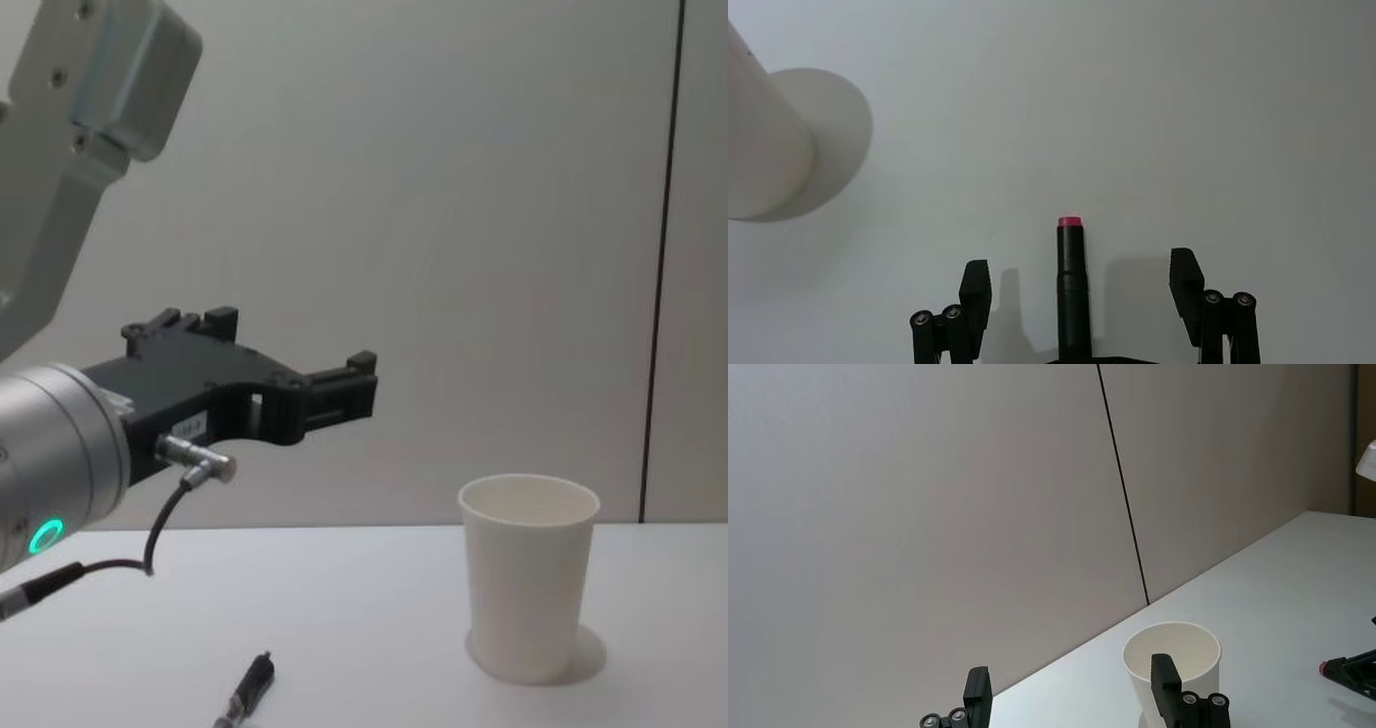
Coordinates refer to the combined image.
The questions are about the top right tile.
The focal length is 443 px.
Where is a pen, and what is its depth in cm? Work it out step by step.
Location: (1070, 289)
Endpoints: (1056, 289), (1087, 288)
Apparent span = sqrt((1087 - 1056)^2 + (289 - 288)^2) = 31 px
Real span ≈ 1.6 cm
Distance = focal length * real span / apparent span = 443 * 1.6 / 31 = 22.9 cm
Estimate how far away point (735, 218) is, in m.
0.230
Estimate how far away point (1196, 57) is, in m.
0.301
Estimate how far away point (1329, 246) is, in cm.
26.0
